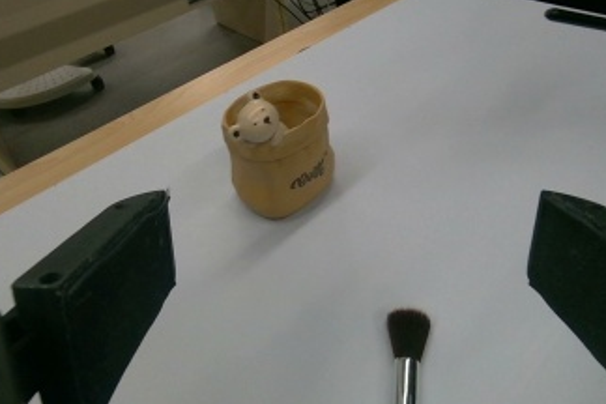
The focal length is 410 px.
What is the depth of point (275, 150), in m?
0.275
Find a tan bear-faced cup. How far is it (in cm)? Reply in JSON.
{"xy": [281, 148], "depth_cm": 27.6}
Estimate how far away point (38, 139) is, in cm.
159.0
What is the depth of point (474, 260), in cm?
27.3
